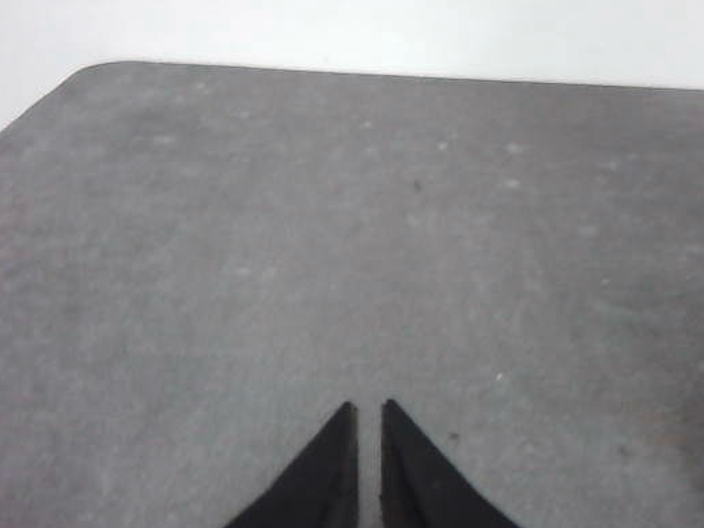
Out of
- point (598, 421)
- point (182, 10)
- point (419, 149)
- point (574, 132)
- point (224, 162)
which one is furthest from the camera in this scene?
point (182, 10)

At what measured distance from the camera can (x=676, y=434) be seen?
0.902ft

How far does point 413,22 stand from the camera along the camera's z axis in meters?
0.67

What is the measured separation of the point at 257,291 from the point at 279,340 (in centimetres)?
4.5

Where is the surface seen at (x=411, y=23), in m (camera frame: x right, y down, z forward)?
(0.064, -0.261, 0.674)

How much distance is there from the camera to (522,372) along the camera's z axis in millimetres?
305

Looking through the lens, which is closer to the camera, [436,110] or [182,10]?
[436,110]

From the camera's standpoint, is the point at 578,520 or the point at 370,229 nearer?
the point at 578,520

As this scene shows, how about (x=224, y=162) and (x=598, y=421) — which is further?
(x=224, y=162)

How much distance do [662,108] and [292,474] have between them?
0.68 meters

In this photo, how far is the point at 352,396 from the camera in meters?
0.29

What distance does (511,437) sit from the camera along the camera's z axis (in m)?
0.27

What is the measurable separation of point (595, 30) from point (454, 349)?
51.7 centimetres

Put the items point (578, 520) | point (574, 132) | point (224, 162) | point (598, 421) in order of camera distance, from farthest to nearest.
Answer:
point (574, 132)
point (224, 162)
point (598, 421)
point (578, 520)

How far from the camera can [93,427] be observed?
0.881 feet

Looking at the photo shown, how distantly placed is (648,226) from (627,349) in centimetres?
14.9

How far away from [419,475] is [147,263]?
31.5 centimetres

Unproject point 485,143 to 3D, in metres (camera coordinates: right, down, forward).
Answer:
(0.120, -0.108, 0.550)

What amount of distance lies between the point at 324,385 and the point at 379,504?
2.66 inches

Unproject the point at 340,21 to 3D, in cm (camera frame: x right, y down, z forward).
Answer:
(-1.2, -26.2, 67.3)

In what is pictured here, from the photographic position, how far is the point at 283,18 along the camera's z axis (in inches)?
26.41

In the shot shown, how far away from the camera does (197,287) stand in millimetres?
355

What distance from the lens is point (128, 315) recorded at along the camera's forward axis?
333mm
